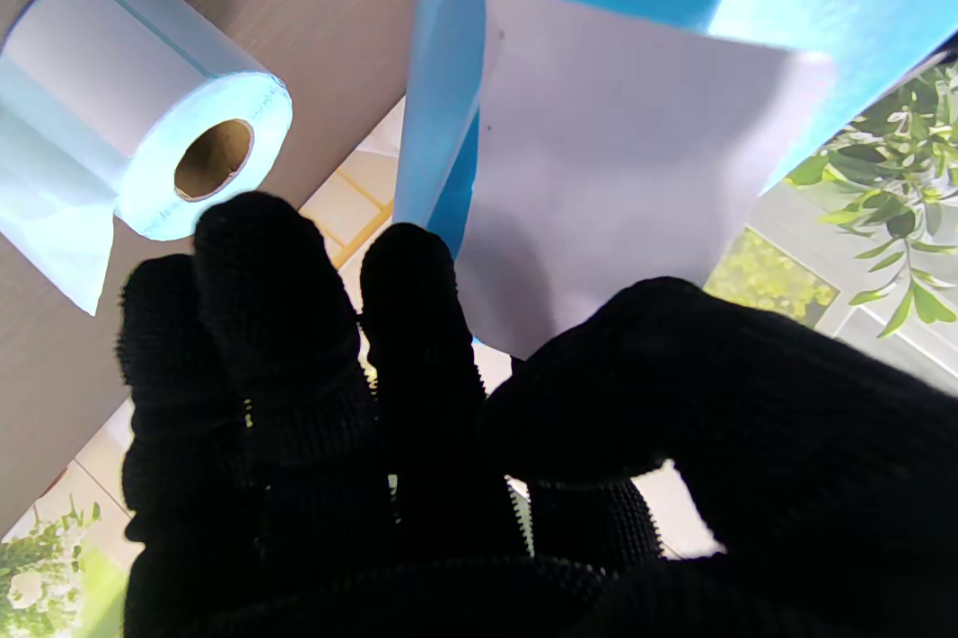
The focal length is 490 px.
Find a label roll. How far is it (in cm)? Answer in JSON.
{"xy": [125, 145], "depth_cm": 16.3}
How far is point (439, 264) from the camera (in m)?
0.100
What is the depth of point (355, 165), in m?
0.463
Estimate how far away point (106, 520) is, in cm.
44.4
